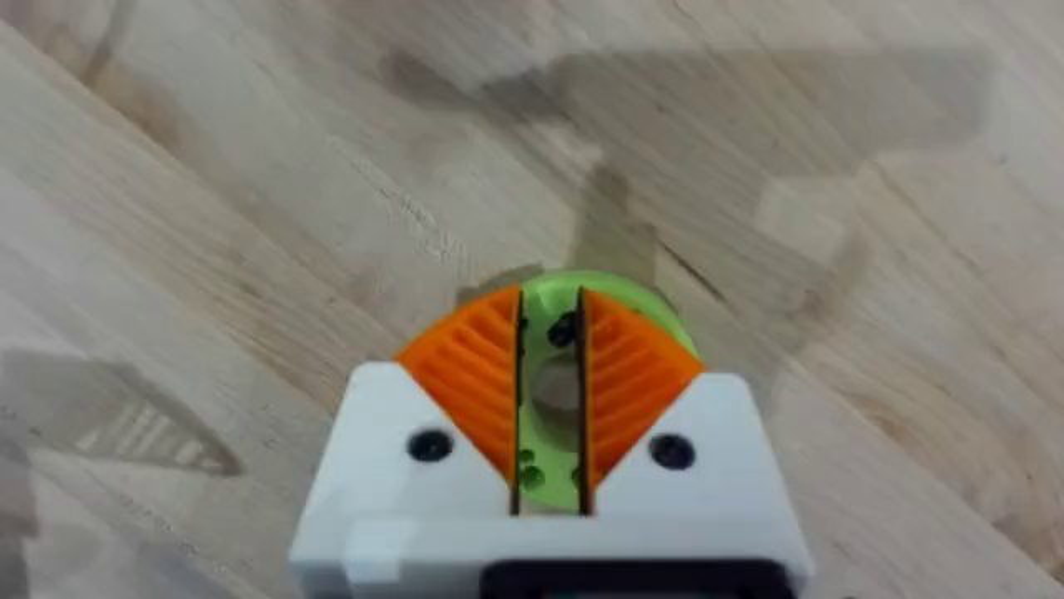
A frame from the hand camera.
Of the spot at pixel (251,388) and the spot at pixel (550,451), the spot at pixel (251,388) is lower.
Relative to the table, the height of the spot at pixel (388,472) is 4.8 in.
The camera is 8.4 in above the table.
